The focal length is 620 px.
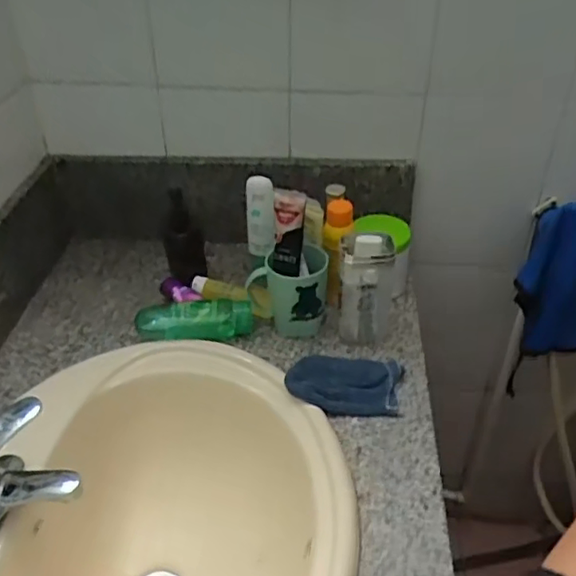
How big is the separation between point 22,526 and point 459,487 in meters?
0.997

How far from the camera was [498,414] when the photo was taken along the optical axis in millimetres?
1302

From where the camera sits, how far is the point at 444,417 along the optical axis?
4.290 feet

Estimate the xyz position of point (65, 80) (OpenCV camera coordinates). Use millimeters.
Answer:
(-334, -312, 925)

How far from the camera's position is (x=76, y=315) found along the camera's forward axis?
0.891 meters

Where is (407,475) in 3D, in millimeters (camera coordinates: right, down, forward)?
(133, 208, 685)

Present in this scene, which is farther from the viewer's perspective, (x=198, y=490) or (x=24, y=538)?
(x=198, y=490)

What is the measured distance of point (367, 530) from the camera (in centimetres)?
63.4

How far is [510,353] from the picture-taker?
1.180 metres

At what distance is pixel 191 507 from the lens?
73.3cm

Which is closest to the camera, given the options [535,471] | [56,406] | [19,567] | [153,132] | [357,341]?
[19,567]

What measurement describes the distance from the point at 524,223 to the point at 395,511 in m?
0.550

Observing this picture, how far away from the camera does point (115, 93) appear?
0.921 metres

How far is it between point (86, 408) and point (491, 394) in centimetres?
85.7

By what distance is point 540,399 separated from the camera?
3.708 ft

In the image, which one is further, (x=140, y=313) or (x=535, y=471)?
(x=535, y=471)

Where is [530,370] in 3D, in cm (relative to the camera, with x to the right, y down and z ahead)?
(42.5, 14.5, 107.8)

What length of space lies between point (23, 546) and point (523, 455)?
1.062 metres

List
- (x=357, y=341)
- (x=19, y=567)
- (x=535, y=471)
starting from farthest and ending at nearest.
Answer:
(x=535, y=471)
(x=357, y=341)
(x=19, y=567)

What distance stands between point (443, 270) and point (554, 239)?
20.6 cm

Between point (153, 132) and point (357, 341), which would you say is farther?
point (153, 132)

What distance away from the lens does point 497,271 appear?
106.9 cm

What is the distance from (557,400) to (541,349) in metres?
0.181
